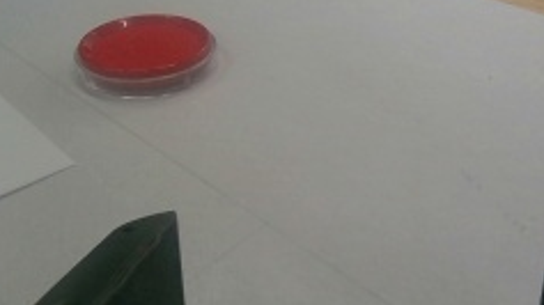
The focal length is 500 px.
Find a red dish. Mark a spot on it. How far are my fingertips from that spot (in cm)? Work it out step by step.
Where the fingertips would meet: at (357, 244), depth ~ 11.2 cm
Red dish: at (145, 51), depth ~ 28.7 cm
Ahead = object depth - fingertip depth = 28.7 - 11.2 = 17.5 cm
Right of the fingertips ~ -10.8 cm
Down from the fingertips ~ -10.1 cm
Straight-line distance = sqrt(ahead**2 + right**2 + down**2) = sqrt(17.5**2 + (-10.8)**2 + (-10.1)**2) = 22.9 cm
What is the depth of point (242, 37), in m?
0.330
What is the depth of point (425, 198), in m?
0.222
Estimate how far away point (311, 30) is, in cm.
34.0
